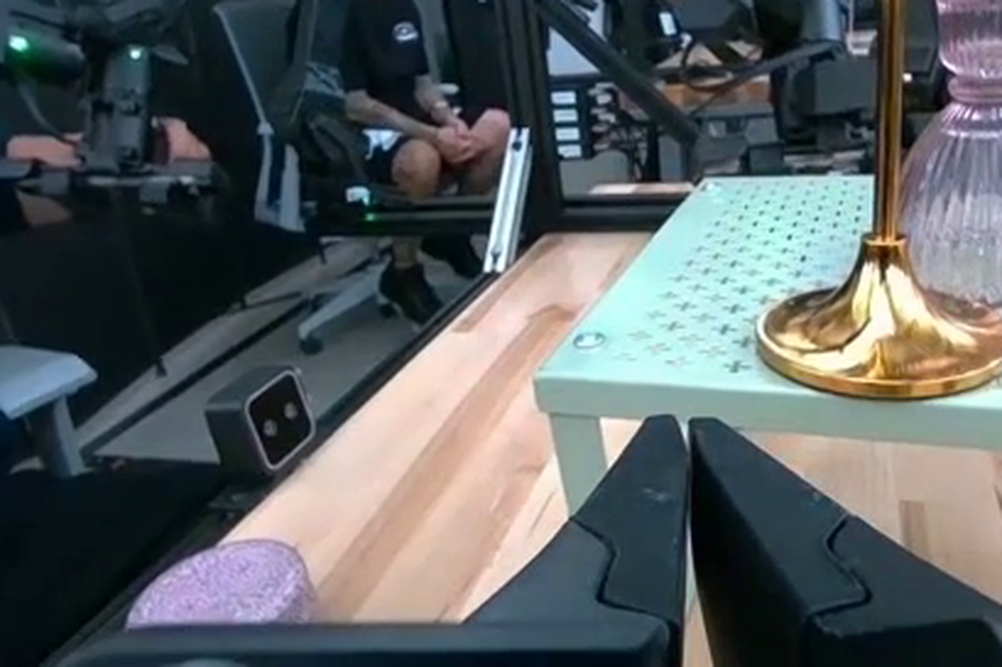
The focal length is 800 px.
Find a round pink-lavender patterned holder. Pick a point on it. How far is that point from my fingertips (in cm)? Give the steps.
Where the fingertips would meet: pixel (700, 462), depth ≈ 10.9 cm
Round pink-lavender patterned holder: pixel (243, 584), depth ≈ 29.2 cm
Ahead = object depth − fingertip depth = 29.2 − 10.9 = 18.3 cm
Right of the fingertips ≈ -15.0 cm
Down from the fingertips ≈ 7.6 cm
Total distance = √(ahead² + right² + down²) = √(18.3² + (-15.0)² + 7.6²) = 24.9 cm
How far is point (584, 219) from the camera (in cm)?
80.9
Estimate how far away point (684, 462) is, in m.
0.090
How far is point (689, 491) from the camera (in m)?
0.088
